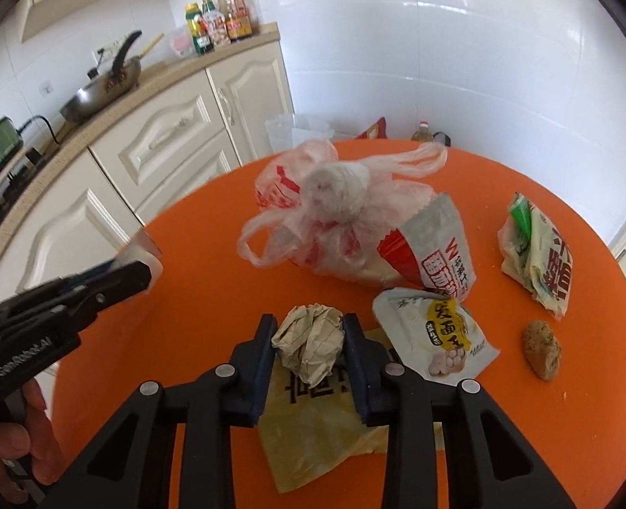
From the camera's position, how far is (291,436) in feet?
0.31

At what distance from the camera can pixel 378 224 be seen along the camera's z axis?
114mm

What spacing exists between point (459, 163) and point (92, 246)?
72.7cm

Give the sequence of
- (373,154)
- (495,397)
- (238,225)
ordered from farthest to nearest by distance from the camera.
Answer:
(373,154) → (238,225) → (495,397)

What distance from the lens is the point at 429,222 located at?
103 millimetres

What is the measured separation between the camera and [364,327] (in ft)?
0.44

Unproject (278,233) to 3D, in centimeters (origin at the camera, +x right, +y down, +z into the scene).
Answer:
(-1.8, -1.1, 12.9)

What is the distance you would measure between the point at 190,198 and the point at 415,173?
0.678ft

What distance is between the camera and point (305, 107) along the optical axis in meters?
1.03

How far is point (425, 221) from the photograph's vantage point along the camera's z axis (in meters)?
0.10

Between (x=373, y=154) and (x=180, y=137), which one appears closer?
(x=373, y=154)

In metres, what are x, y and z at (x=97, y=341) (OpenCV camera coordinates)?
(-0.175, 0.071, 0.146)

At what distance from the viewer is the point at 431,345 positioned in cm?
11.0

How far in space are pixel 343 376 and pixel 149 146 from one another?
695 millimetres

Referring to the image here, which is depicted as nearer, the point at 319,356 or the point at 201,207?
the point at 319,356

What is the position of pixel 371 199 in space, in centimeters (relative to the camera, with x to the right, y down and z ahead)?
(2.7, -2.6, 11.6)

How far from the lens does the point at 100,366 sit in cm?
13.3

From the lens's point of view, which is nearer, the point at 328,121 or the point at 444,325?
the point at 444,325

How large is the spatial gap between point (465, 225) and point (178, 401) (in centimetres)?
20.0

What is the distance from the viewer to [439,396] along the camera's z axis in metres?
0.07

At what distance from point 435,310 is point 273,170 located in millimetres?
120

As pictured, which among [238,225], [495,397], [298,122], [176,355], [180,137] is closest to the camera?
[495,397]

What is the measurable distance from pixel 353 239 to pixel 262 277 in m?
0.07
